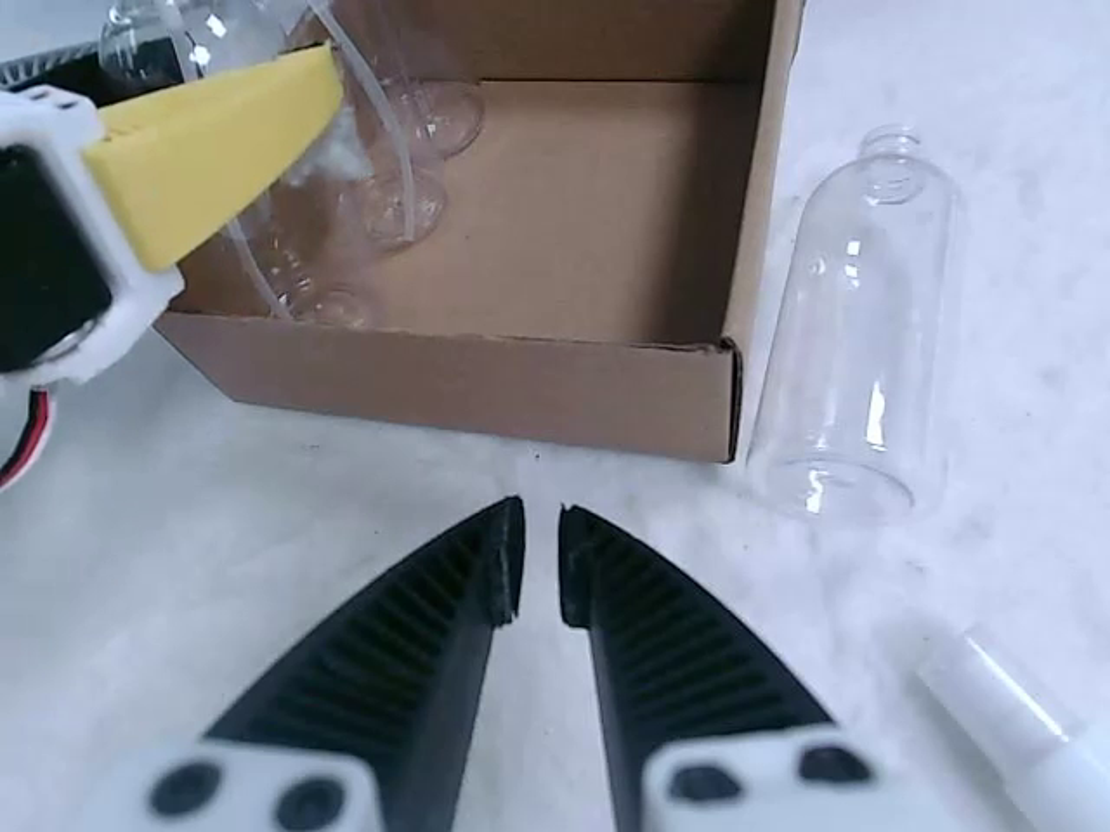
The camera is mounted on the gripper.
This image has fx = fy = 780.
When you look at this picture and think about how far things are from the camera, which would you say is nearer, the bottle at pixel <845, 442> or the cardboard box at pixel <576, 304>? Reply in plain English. It looks like the bottle is nearer.
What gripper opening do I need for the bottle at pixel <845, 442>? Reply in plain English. I'd estimate 1.8 in.
